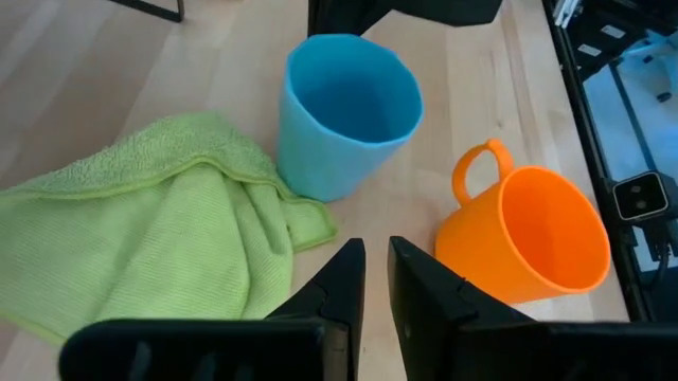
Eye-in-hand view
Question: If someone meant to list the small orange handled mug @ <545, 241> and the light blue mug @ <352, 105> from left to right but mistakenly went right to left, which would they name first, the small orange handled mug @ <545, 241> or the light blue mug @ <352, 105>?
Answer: the small orange handled mug

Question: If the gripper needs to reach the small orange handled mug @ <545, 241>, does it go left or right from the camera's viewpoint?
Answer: right

